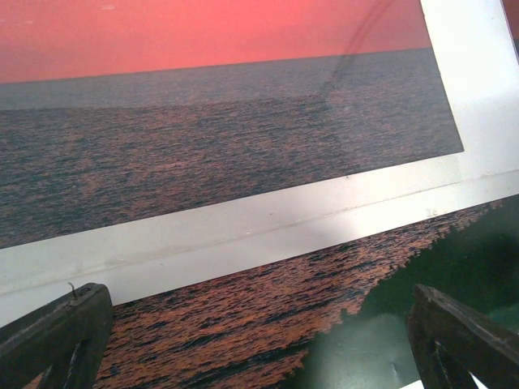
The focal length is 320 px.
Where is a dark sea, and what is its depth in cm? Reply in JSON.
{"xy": [100, 151], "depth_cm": 11.0}
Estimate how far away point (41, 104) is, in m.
0.11
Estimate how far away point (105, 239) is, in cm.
10.6
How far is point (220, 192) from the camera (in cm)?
11.8
